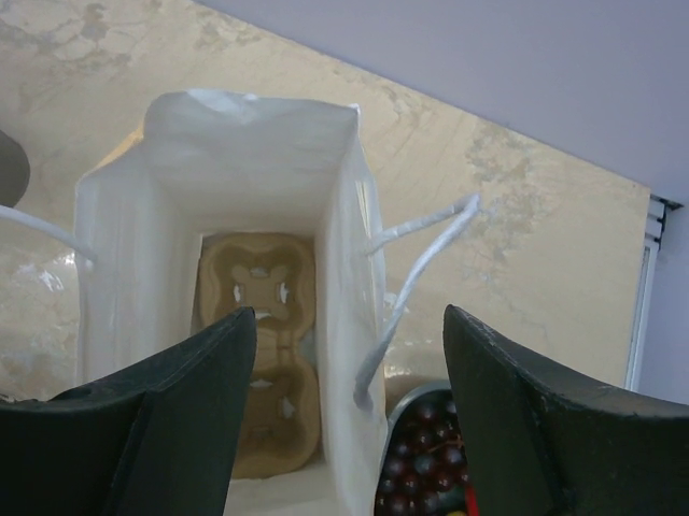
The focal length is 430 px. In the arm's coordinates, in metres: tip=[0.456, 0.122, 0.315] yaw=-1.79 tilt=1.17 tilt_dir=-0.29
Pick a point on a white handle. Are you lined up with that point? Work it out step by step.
White handle: pixel (465, 206)
Spot straight below the gripper: (304, 361)
Error right in the image ≈ 0.180 m
Error up in the image ≈ 0.177 m
Image right, in the arm's axes = (cos(yaw), sin(yaw)) = (cos(-1.79), sin(-1.79)) = (-0.217, -0.976)
Image up, in the arm's axes = (-sin(yaw), cos(yaw)) = (0.976, -0.217)
Move = error right × image right + error up × image up = 0.180 × (-0.217, -0.976) + 0.177 × (0.976, -0.217) = (0.134, -0.214) m
New position = tip + move = (0.456, 0.122) + (0.134, -0.214) = (0.590, -0.092) m
Length of the move = √(0.134² + (-0.214)²) = 0.252 m
Lined up (within 0.02 m)? 0.252 ≥ 0.02, so no
